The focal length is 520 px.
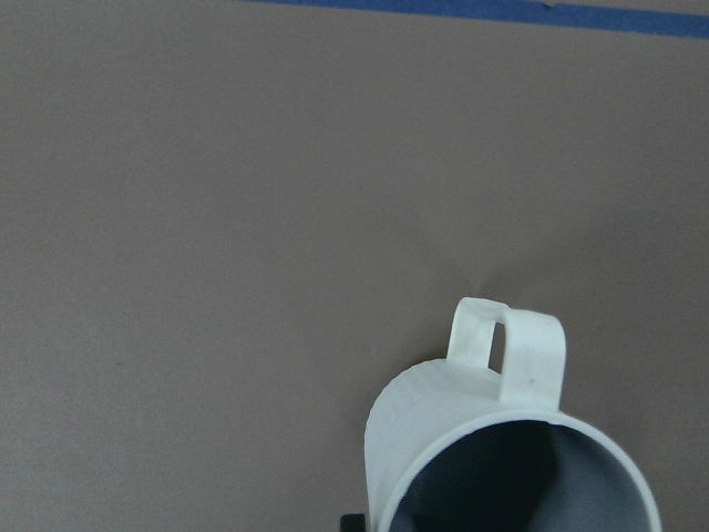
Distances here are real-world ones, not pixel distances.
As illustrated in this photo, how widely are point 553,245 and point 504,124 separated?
5.8 cm

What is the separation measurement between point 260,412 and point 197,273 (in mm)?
73

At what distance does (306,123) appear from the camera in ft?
0.767

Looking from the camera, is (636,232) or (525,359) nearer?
(525,359)

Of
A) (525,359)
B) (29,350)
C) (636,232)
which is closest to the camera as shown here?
(525,359)

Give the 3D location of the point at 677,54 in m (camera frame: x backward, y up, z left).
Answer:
(-0.219, 0.092, -0.138)

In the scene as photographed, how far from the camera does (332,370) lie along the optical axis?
0.241 metres

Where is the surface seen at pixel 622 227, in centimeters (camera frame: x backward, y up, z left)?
(-22.6, 1.8, -11.7)

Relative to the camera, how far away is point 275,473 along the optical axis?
24.7cm

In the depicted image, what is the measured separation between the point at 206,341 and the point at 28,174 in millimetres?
117

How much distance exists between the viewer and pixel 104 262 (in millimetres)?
246

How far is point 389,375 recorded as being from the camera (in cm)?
23.9

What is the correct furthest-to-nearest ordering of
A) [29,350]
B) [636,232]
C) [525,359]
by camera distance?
[29,350], [636,232], [525,359]

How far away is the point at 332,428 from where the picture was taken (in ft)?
0.797

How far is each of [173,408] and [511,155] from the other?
19.7 cm

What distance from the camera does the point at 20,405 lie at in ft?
0.835

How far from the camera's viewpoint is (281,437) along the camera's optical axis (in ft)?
0.804

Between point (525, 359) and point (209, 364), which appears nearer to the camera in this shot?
point (525, 359)

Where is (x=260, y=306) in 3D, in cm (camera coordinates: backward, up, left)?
(-24.1, -1.8, 4.4)

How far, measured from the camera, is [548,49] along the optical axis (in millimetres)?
223

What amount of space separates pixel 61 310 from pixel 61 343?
16 millimetres

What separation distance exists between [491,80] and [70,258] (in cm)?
21.2

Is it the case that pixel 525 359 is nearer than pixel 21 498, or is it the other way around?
pixel 525 359
